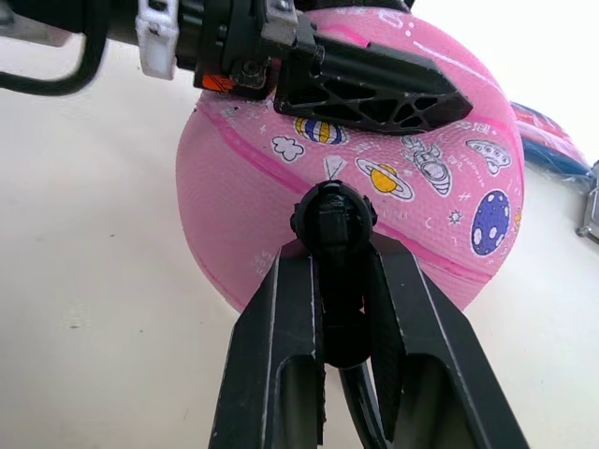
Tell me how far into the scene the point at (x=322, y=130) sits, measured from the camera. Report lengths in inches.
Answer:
5.0
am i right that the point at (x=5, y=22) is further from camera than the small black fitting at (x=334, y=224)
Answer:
yes
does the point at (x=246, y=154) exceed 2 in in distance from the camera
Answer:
yes
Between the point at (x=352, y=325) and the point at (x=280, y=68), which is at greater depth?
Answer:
point at (x=280, y=68)
